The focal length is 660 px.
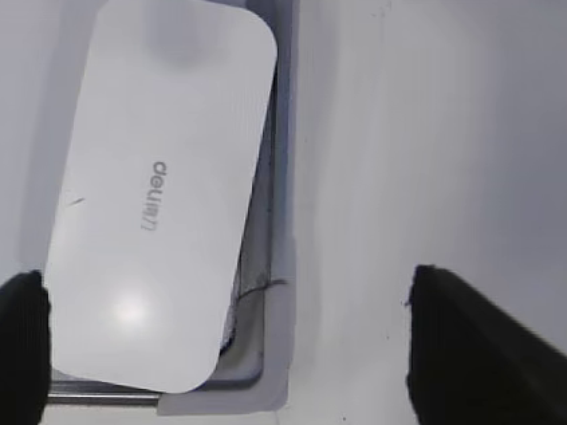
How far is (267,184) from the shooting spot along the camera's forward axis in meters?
0.24

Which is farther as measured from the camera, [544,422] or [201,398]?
[201,398]

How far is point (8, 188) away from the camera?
9.20 inches

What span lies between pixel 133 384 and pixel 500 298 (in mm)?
143

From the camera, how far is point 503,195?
0.26m

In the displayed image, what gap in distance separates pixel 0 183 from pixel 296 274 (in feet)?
0.38

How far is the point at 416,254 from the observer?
261mm

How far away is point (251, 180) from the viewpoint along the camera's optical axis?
20.9cm

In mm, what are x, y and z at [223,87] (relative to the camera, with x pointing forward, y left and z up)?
(207, 19, 40)

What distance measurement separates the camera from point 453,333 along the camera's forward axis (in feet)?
0.34

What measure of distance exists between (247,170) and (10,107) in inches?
3.70

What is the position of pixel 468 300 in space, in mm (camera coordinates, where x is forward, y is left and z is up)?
(107, -29, -14)

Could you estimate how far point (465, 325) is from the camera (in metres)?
0.10

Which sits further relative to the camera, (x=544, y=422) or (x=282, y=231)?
(x=282, y=231)

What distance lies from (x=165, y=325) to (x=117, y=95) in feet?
0.25

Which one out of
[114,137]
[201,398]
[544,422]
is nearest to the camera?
[544,422]

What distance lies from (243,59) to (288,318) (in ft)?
0.31

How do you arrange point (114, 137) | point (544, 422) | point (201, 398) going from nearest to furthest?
point (544, 422) → point (114, 137) → point (201, 398)

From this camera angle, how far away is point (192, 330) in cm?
21.5

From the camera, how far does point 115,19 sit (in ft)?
0.68

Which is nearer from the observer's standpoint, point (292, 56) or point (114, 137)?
point (114, 137)

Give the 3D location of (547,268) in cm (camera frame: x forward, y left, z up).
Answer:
(26.6, -10.1, -2.1)

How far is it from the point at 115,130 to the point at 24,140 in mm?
50
